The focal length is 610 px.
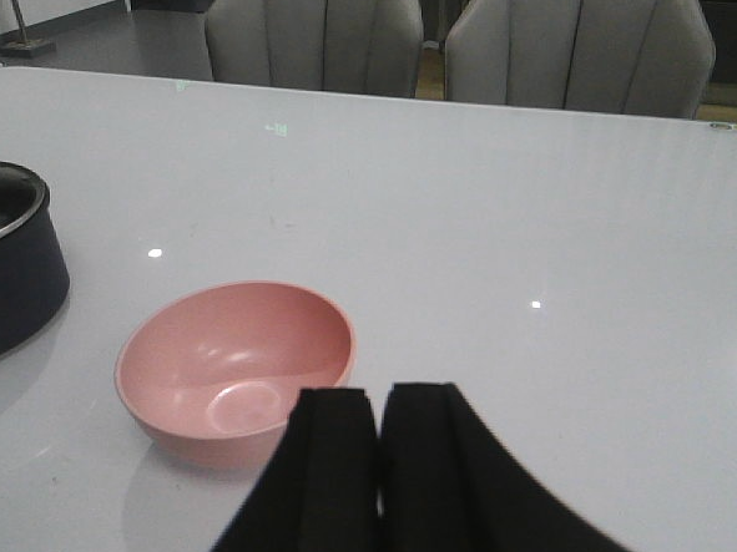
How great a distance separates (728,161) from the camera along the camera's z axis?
70.5 cm

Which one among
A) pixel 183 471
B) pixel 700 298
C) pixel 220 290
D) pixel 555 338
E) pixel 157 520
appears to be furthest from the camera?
pixel 700 298

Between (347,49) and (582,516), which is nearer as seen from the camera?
(582,516)

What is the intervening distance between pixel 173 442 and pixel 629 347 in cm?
31.7

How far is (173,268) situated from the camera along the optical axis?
0.531m

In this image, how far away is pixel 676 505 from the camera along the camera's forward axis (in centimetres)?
33.9

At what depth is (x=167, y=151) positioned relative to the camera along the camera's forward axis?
74.5 cm

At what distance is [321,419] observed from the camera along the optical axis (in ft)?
0.339

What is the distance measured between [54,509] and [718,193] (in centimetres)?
65.0

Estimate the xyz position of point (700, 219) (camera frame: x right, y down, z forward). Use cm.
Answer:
(32.0, -5.4, 59.9)

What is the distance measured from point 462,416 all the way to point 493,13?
48.15 inches

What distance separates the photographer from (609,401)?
1.319ft

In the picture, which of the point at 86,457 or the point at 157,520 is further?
the point at 86,457

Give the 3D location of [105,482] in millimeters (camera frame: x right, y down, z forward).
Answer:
(-149, 117, 351)

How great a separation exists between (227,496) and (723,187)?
58.9cm

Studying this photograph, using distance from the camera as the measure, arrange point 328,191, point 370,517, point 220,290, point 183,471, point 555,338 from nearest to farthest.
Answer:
1. point 370,517
2. point 183,471
3. point 220,290
4. point 555,338
5. point 328,191

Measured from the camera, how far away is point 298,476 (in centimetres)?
9.0

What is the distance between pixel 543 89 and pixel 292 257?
896mm

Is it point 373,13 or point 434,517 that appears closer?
point 434,517

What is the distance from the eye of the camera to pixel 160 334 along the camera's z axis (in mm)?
379

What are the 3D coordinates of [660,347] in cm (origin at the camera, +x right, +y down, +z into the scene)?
(20.9, 5.1, 44.6)

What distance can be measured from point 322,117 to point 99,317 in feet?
1.515

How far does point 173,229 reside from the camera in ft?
1.922
